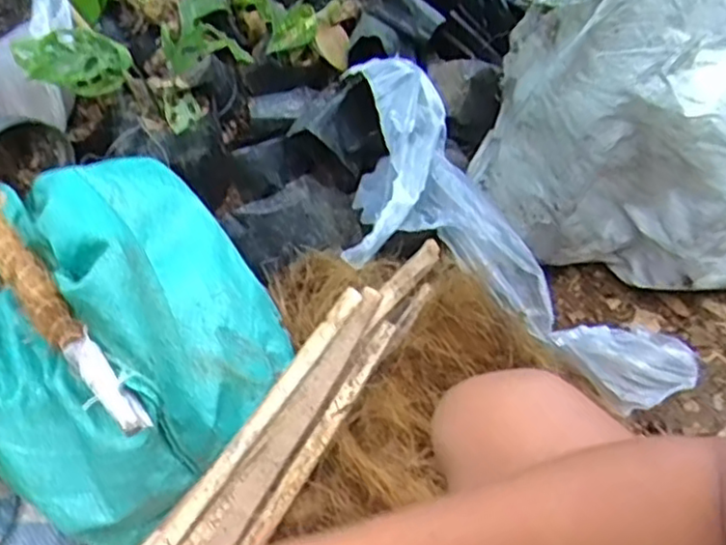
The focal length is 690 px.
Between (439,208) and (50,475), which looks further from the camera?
(439,208)

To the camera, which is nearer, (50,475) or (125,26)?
(50,475)

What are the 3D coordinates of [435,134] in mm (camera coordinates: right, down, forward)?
(92, -174, 877)

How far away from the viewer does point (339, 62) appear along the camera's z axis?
3.181ft

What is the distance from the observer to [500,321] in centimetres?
75.7

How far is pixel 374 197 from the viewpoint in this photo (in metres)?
0.84

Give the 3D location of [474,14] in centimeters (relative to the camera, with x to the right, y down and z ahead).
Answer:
(15.8, -36.5, 97.8)

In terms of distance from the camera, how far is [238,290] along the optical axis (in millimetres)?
759

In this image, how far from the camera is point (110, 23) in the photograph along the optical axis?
1.00 m

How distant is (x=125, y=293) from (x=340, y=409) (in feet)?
0.84

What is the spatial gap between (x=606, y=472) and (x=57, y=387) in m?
0.47

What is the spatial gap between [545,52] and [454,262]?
28.5 centimetres

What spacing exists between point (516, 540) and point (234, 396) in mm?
427

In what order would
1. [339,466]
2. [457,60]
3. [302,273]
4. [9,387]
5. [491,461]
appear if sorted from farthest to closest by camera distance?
[457,60]
[302,273]
[339,466]
[9,387]
[491,461]

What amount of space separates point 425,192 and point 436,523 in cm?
54.9

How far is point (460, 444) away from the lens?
472mm

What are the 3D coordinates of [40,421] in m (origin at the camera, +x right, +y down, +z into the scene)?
(-0.288, 0.133, 0.617)

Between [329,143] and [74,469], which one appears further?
[329,143]

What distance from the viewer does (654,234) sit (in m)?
0.83

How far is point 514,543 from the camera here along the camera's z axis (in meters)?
0.34

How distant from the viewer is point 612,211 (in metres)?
0.84

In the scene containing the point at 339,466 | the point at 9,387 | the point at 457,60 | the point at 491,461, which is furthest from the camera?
the point at 457,60

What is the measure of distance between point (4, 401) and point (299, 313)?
0.32 metres
